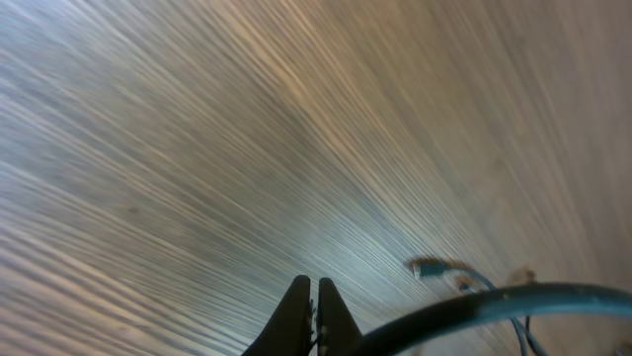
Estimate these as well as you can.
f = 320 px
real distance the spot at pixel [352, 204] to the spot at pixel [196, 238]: 96 millimetres
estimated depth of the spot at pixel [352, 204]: 207 millimetres
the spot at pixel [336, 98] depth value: 181 millimetres
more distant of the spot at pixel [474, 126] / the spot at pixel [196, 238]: the spot at pixel [474, 126]
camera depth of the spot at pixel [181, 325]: 179 millimetres
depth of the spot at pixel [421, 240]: 245 millimetres
